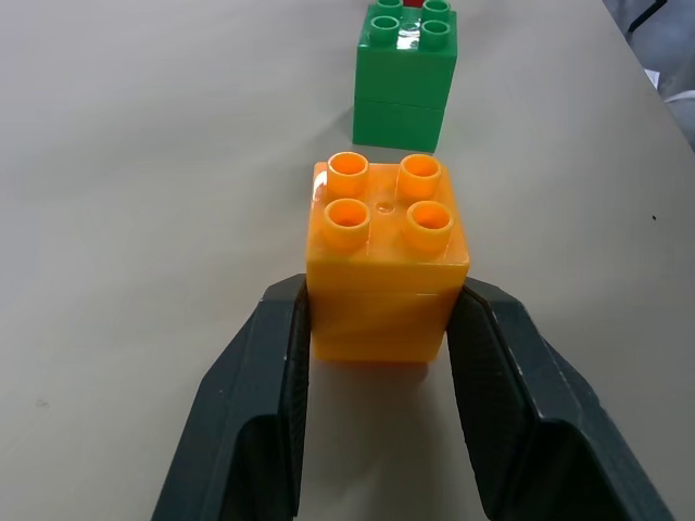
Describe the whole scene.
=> Two dark gripper jaws reach in from the bottom of the view, one on each side of an orange studded toy block. A green studded block stands behind it on a plain light grey surface, with a bit of something red just visible beyond. The table's edge runs along the upper right, with part of the background showing past it.
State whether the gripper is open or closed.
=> The gripper is partly open, with its jaws on either side of a block.
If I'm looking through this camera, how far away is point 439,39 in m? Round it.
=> roughly 0.15 m
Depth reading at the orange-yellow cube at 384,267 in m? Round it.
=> roughly 0.08 m
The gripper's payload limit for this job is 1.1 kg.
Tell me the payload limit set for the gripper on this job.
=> The payload limit is 1.1 kg.
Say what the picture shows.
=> A dark two-jawed gripper is positioned around an orange toy block, with a green block behind it on a pale table.
